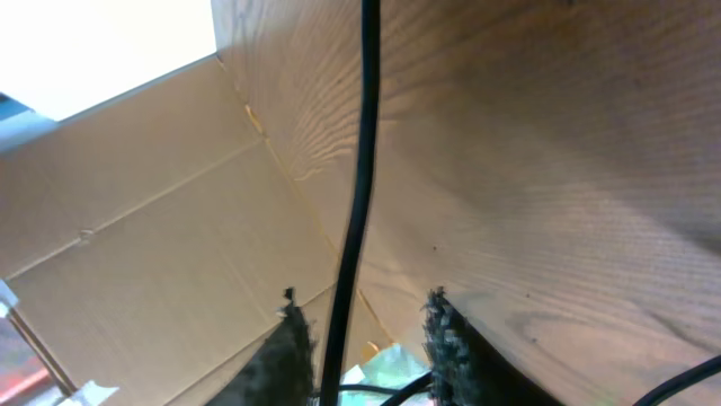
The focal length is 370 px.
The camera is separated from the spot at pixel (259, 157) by 0.84 metres.
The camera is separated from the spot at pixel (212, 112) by 0.81 metres.
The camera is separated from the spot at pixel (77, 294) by 0.71 metres.
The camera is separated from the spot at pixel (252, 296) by 0.82 metres.
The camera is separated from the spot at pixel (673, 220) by 0.16 metres.
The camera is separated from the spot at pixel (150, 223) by 0.76 metres.
